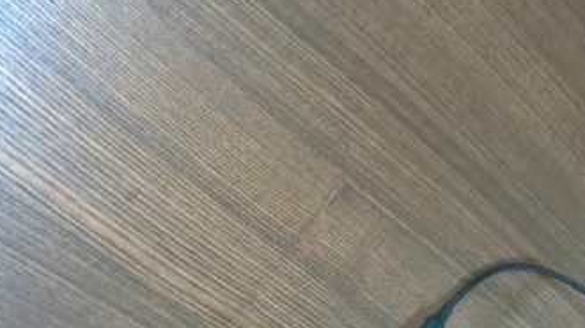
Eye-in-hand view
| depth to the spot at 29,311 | 26.8 cm |
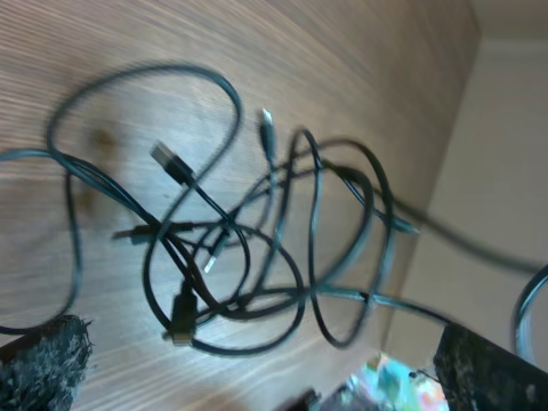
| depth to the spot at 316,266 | 49.9 cm |
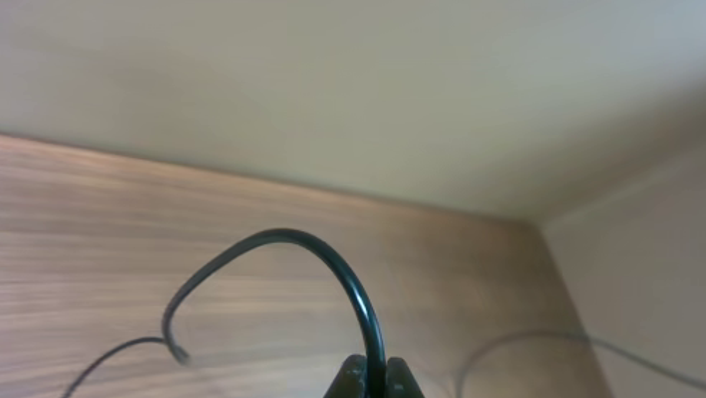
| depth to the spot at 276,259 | 56.3 cm |
